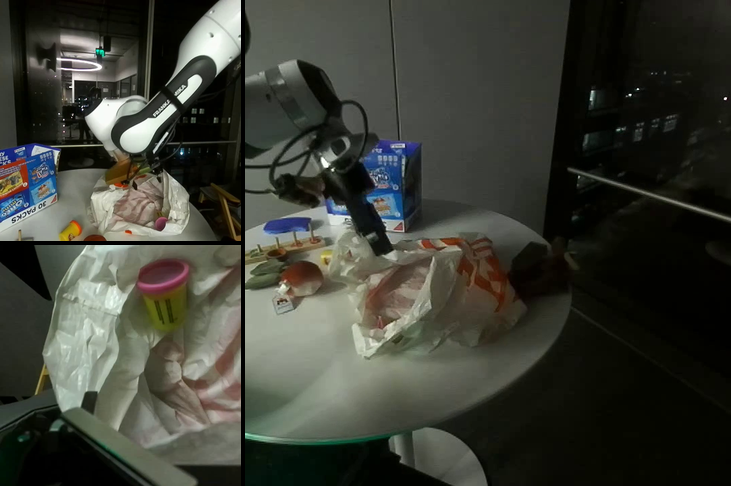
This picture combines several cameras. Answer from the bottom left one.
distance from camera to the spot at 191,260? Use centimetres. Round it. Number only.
25

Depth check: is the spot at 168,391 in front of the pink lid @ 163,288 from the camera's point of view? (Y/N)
N.

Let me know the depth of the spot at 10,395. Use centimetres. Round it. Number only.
371

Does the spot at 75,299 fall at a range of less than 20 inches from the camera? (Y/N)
Y.

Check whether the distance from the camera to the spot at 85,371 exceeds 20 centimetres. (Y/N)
Y.

